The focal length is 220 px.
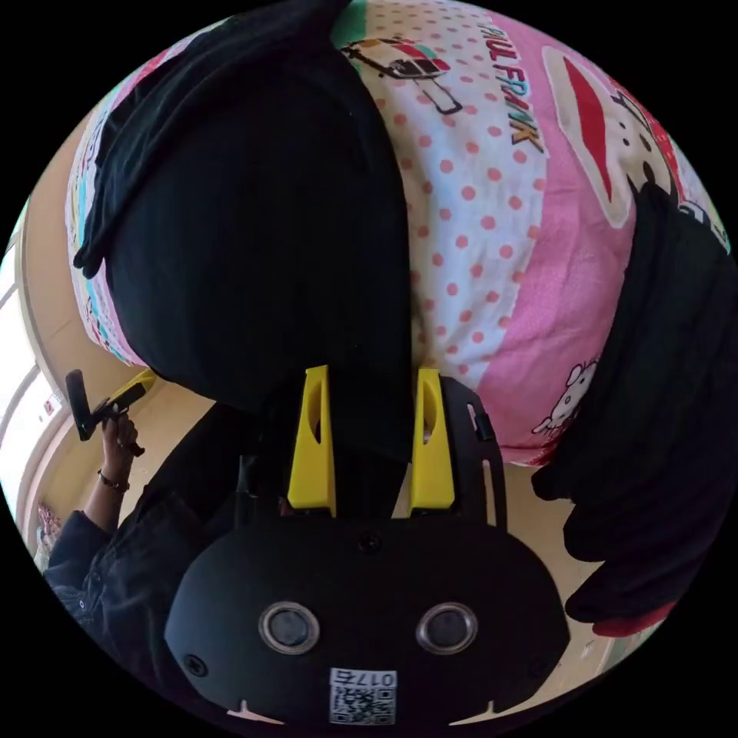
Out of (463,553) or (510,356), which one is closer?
(463,553)

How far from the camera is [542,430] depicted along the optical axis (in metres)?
0.15

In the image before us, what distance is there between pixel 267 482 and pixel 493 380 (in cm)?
14.1

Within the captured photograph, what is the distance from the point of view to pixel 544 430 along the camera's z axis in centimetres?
14.7

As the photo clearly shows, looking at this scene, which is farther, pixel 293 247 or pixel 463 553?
pixel 293 247

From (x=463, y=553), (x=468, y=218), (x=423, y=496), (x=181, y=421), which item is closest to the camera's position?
(x=463, y=553)

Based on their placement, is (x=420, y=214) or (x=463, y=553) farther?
(x=420, y=214)

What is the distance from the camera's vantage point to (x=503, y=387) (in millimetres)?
131

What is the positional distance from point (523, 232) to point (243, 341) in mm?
202

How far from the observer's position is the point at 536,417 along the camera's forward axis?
139 mm

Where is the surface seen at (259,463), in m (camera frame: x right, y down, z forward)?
(-0.040, 0.032, 0.070)

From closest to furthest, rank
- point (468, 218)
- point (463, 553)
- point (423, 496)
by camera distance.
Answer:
point (463, 553) → point (423, 496) → point (468, 218)

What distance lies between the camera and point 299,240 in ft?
0.37

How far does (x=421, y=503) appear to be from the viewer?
0.06 m

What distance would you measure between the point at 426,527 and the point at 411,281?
12.1 cm

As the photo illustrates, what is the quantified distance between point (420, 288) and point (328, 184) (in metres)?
0.08

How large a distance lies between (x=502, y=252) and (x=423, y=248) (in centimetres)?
4.4

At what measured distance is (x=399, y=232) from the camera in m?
0.10

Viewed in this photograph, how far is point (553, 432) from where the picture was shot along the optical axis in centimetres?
15.0

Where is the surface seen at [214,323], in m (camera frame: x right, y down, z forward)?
(-0.128, -0.043, 0.151)

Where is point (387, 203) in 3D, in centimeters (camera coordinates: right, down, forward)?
(1.1, -9.3, 9.5)

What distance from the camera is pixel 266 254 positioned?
0.391 ft

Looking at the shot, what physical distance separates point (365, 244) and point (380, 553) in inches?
5.25
